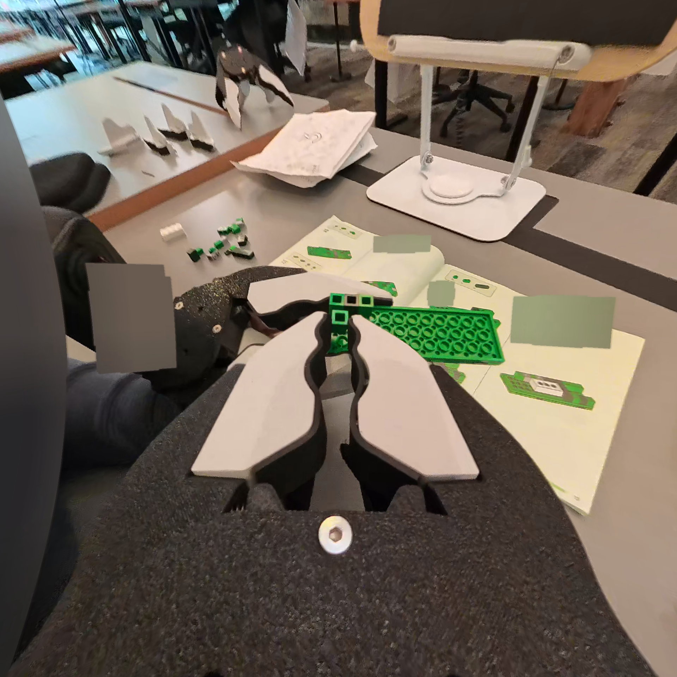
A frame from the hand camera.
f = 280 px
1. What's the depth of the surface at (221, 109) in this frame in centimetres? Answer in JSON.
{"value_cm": 70.7}
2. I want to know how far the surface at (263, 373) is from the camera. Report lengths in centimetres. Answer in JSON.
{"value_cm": 9.0}
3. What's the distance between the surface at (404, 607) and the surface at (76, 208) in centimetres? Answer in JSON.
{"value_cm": 65.1}
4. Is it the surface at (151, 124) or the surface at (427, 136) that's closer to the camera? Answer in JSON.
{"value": "surface at (427, 136)"}
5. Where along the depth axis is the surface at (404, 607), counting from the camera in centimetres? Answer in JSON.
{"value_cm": 4.2}
